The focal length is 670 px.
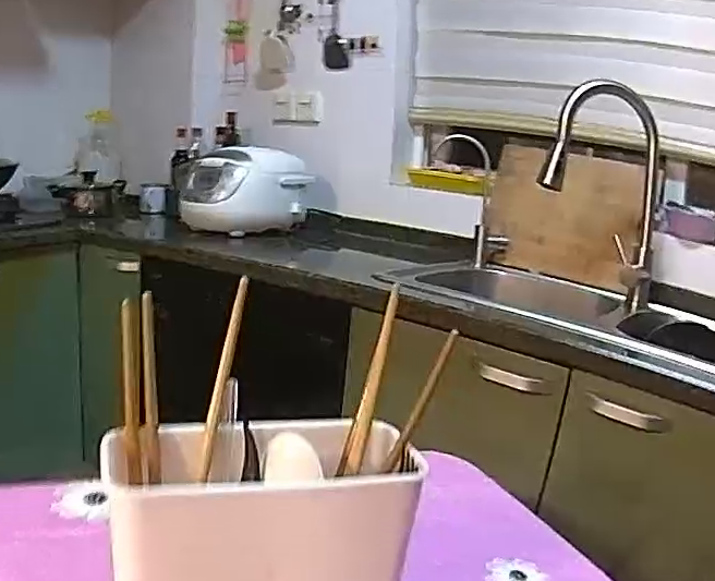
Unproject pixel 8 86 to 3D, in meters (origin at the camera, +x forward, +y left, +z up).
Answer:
(1.958, 1.110, 0.728)

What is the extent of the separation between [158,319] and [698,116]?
134.6 centimetres

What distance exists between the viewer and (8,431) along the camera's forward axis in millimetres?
1588

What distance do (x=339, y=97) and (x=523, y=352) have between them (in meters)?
1.093

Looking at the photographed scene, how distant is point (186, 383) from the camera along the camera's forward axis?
1.474m

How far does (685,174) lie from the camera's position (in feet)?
4.680

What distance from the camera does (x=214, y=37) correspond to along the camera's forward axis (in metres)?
2.042

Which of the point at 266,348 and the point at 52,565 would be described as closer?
the point at 52,565

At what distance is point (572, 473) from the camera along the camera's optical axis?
3.105 feet

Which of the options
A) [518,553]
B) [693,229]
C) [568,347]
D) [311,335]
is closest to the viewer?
[518,553]

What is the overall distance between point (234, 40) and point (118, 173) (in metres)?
0.652

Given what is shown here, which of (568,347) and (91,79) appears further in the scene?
(91,79)

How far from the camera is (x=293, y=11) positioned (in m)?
1.886

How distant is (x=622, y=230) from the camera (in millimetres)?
1383

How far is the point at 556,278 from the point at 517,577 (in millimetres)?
1040

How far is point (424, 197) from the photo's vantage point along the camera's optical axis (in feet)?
5.657

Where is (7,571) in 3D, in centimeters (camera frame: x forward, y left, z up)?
(39.6, 24.3, -19.6)

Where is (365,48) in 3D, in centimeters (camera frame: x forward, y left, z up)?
(177.3, -4.8, 66.5)

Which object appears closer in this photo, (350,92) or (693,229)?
(693,229)

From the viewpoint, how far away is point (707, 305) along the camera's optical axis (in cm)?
129.8

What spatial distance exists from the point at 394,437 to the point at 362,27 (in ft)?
5.382

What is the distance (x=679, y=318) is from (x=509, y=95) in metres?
0.719

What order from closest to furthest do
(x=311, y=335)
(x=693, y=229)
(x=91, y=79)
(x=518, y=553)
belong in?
(x=518, y=553), (x=311, y=335), (x=693, y=229), (x=91, y=79)
